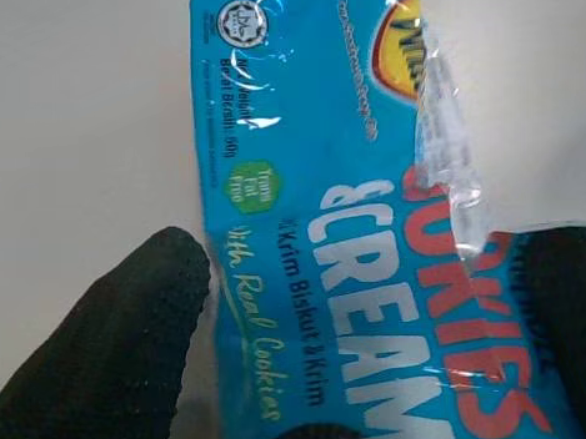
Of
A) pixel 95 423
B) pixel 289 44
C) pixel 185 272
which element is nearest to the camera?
pixel 95 423

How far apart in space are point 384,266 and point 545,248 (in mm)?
30

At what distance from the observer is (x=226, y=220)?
0.342 feet

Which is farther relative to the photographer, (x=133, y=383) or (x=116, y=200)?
(x=116, y=200)

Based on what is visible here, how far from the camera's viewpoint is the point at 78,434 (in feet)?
0.20

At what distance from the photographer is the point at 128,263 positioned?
8.4 cm

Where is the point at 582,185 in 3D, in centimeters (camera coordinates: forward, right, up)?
(12.0, 7.1, 0.8)

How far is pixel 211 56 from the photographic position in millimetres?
120

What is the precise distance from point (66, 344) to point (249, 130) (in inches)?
2.41

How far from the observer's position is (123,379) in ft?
0.23

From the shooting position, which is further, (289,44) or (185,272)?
(289,44)

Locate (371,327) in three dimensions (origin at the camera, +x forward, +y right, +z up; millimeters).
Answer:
(91, 14, -19)

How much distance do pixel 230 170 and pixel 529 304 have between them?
2.54 inches

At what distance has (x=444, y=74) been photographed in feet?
0.42

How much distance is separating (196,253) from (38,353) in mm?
37

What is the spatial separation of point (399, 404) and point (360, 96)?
66 mm

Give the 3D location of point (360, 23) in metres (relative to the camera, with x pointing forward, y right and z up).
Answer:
(0.122, 0.016, 0.047)

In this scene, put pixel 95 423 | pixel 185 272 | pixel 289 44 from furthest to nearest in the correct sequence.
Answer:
pixel 289 44, pixel 185 272, pixel 95 423

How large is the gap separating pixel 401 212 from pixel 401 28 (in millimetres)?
49

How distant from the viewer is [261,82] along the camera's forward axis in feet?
0.38

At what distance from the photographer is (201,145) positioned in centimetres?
11.4

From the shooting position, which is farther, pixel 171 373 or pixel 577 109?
pixel 577 109

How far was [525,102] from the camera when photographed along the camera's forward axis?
0.438ft
